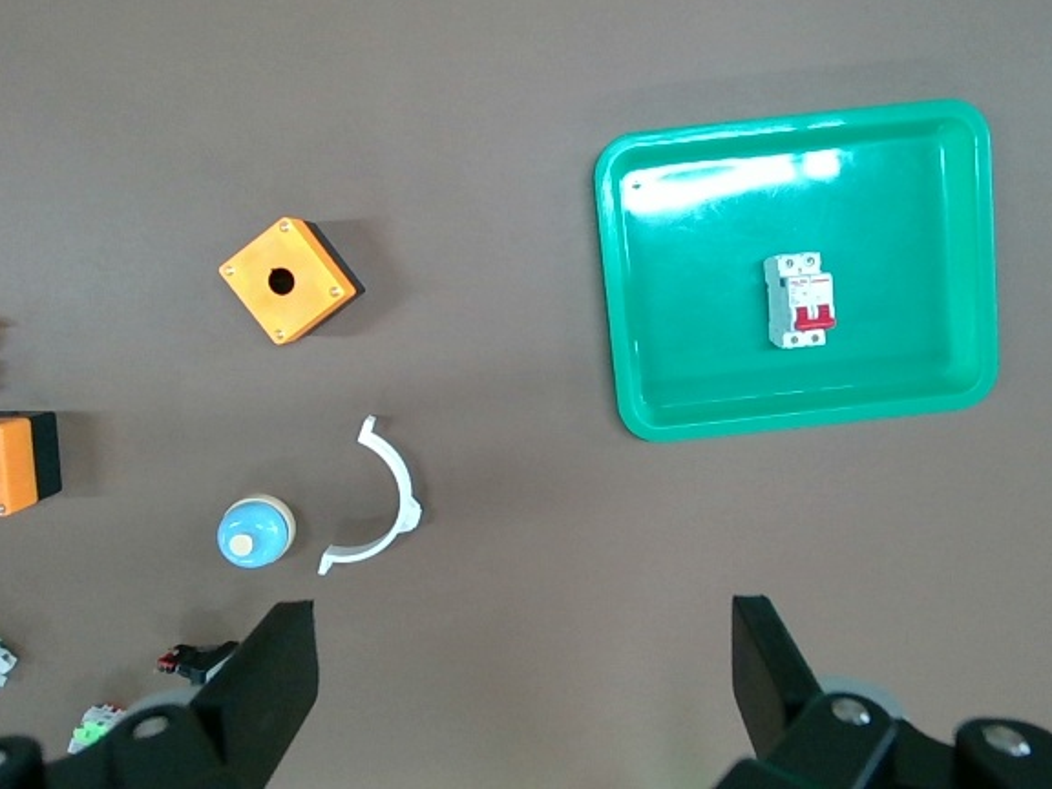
Estimate the tray at (872, 187)'s real width, not how big it looks in the image.
A: 59.7 cm B: 32.9 cm
B
Tell me how far into the scene the tray at (872, 187) sits, measured from the camera.
A: 32.4 cm B: 220.4 cm C: 61.3 cm D: 116.3 cm
C
